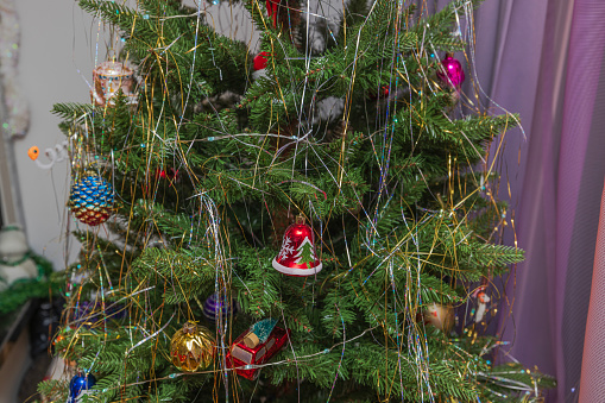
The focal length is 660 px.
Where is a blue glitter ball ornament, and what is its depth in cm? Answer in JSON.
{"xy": [92, 200], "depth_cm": 94.7}
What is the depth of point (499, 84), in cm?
125.5
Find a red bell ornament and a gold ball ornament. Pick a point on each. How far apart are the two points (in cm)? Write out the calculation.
Red bell ornament: at (297, 251), depth: about 86.5 cm
Gold ball ornament: at (193, 347), depth: about 87.0 cm
Offset in the image plane: about 18.6 cm
Depth offset = 87.0 - 86.5 = 0.5 cm
Distance = sqrt(offset in the image plane^2 + depth offset^2) = sqrt(18.6^2 + 0.5^2) = 18.6 cm
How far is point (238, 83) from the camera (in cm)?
101.5
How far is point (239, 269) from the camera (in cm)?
94.3
